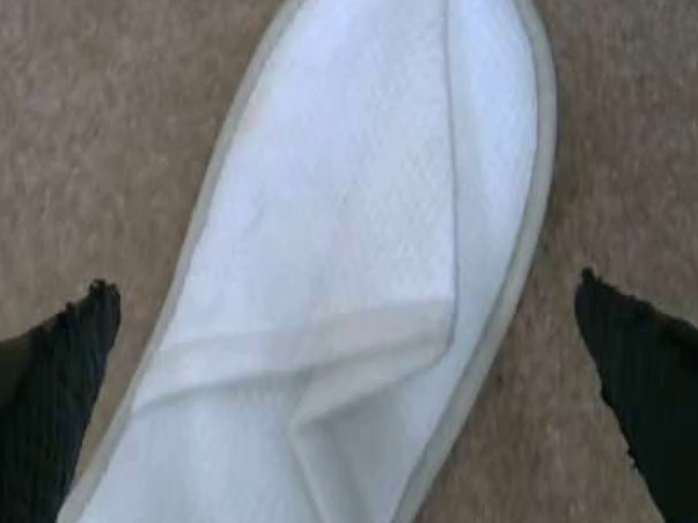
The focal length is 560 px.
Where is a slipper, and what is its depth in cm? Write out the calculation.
Location: (357, 256)
Edge pixels: (167, 301), (458, 431)
Apparent size = sqrt((458 - 167)^2 + (431 - 301)^2) = 319 px
Physical size ≈ 10.4 cm
Distance from the camera = focal length * physical size / apparent size = 560 * 10.4 / 319 = 18.3 cm
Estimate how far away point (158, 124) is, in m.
0.231
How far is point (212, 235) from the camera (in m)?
0.195
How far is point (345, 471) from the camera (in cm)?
17.2
